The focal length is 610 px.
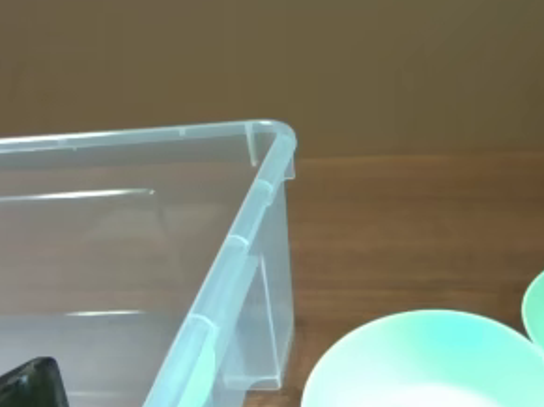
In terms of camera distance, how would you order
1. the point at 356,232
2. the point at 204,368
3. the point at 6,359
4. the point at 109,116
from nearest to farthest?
1. the point at 204,368
2. the point at 6,359
3. the point at 356,232
4. the point at 109,116

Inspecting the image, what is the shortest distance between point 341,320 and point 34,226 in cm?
21.0

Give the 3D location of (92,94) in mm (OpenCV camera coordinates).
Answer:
(-185, -116, 671)

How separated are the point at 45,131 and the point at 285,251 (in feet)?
1.491

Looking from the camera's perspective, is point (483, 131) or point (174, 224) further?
point (483, 131)

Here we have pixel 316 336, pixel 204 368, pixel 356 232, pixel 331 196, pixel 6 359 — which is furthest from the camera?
pixel 331 196

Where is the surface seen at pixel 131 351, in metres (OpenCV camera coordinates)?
(-0.086, 0.094, 0.412)

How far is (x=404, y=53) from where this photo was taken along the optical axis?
1.867ft

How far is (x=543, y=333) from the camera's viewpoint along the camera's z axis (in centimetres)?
33.0

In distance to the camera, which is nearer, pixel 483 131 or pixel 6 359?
pixel 6 359

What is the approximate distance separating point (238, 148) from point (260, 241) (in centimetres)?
10.0

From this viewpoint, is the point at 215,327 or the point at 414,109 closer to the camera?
the point at 215,327

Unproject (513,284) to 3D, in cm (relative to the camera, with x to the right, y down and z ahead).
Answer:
(16.6, 5.6, 40.0)

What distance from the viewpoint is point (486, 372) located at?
309 mm

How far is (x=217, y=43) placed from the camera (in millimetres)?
609

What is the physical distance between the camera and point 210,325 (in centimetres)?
22.1

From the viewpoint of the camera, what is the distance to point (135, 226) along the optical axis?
0.411 metres

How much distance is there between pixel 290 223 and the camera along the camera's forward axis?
1.736 feet

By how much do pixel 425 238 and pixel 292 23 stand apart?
0.823 ft

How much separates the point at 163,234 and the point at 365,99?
28.1 cm

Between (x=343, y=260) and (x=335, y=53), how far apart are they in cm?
22.6

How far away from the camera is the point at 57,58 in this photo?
659mm

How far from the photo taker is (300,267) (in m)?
0.465
